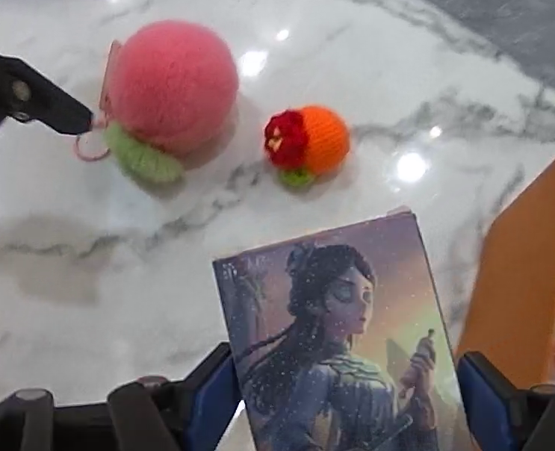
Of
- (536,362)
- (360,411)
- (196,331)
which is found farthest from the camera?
(196,331)

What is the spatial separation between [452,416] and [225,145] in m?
0.26

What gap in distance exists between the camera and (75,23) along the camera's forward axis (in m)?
0.38

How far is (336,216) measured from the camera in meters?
0.33

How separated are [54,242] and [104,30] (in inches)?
6.26

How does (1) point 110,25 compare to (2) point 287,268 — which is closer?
(2) point 287,268

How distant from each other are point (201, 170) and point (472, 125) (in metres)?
0.18

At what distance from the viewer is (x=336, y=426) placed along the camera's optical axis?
0.12 meters

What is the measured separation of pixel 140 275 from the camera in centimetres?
31.0

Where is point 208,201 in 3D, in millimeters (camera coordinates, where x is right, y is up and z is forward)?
(-40, 14, 329)

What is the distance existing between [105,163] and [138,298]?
8.8 cm

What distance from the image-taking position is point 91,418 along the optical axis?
93mm

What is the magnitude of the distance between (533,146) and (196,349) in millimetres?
260

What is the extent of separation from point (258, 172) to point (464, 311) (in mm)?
147

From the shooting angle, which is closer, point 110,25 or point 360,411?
point 360,411

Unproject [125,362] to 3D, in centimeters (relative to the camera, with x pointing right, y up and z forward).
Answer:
(-8.3, -7.3, 29.0)

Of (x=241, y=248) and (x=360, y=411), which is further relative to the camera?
(x=241, y=248)

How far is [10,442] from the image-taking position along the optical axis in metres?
0.08

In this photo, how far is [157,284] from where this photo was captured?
0.31 meters

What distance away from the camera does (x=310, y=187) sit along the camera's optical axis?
33.6 centimetres

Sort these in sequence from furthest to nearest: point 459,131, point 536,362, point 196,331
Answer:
point 459,131
point 196,331
point 536,362

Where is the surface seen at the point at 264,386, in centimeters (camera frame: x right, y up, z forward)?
(-0.3, -3.5, 12.2)

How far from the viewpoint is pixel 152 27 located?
0.30 meters
